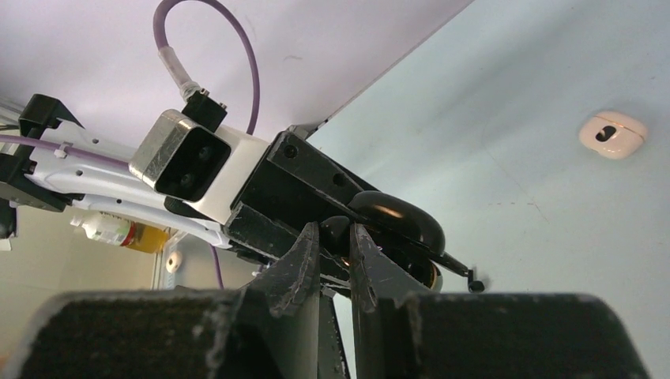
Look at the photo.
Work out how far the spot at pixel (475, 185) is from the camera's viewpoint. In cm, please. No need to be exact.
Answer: Maybe 45 cm.
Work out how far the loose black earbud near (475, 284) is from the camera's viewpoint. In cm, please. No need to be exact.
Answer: Maybe 39 cm.
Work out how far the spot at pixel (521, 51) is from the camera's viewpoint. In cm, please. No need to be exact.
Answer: Maybe 48 cm.
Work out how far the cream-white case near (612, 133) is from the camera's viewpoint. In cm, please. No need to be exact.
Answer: Maybe 35 cm.
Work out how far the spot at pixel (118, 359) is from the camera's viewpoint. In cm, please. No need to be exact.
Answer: Maybe 3 cm.
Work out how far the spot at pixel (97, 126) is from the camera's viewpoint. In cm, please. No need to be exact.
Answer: Maybe 68 cm.
